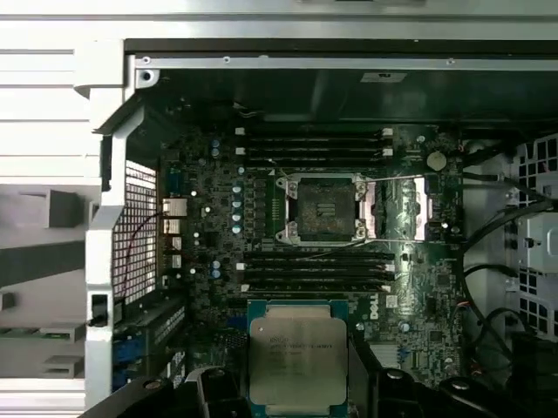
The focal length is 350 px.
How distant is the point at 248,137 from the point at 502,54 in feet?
0.725

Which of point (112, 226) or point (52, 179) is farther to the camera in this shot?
point (52, 179)

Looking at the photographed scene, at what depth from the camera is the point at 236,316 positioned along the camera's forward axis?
14.02 inches

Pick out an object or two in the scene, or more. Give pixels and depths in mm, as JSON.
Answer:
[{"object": "cpu", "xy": [296, 352], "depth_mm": 150}]

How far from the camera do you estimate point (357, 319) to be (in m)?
0.357

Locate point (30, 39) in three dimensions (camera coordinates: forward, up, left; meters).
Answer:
(0.387, 0.196, 0.279)

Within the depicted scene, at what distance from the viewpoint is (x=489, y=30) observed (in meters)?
0.387

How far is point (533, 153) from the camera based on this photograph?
0.343 metres

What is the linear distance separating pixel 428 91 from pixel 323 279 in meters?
0.199

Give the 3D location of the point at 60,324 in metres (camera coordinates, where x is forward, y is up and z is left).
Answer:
(0.364, -0.119, 0.230)

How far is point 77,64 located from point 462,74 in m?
0.244

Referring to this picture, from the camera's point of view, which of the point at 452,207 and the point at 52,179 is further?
the point at 52,179

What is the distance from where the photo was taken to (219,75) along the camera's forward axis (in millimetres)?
225

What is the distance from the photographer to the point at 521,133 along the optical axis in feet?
1.171

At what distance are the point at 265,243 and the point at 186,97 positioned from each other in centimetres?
16.1

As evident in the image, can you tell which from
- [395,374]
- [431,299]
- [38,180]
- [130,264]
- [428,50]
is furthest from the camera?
[38,180]

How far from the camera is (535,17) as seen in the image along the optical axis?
38.6cm

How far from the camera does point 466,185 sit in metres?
0.373
